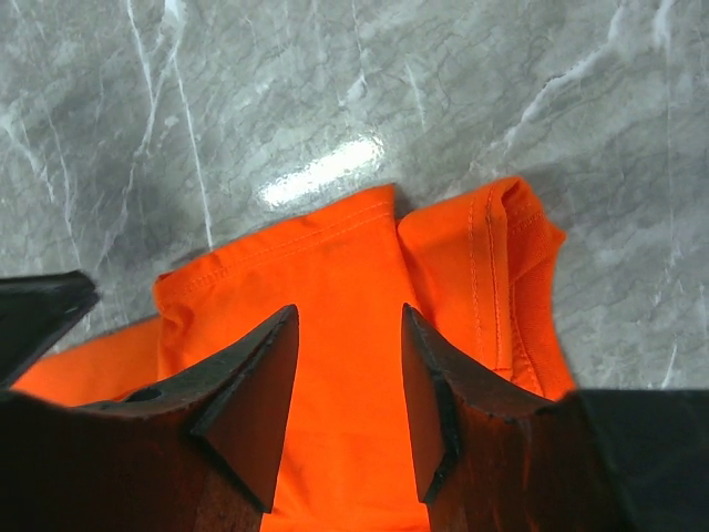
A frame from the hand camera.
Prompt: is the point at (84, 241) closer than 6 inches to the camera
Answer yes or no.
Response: No

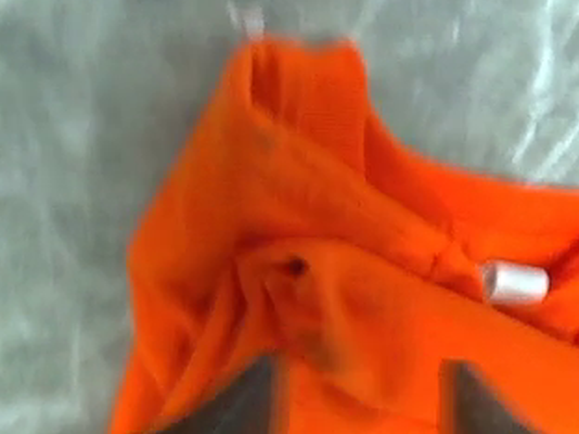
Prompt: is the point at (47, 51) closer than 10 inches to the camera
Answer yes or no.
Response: Yes

